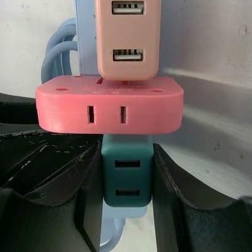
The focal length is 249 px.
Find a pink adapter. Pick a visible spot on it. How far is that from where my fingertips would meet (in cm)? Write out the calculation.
Where the fingertips would meet: pixel (128, 149), depth ≈ 14.9 cm
Pink adapter: pixel (109, 108), depth ≈ 10.0 cm
Forward = object depth - fingertip depth = 10.0 - 14.9 = -4.9 cm
Right of the fingertips ≈ -0.7 cm
Down from the fingertips ≈ -2.2 cm
Distance = sqrt(forward^2 + right^2 + down^2) = sqrt((-4.9)^2 + (-0.7)^2 + (-2.2)^2) = 5.4 cm
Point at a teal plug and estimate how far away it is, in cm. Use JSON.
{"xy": [126, 178], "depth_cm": 11.0}
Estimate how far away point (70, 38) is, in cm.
18.4
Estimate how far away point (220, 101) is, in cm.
13.6
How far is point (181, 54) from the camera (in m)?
0.146
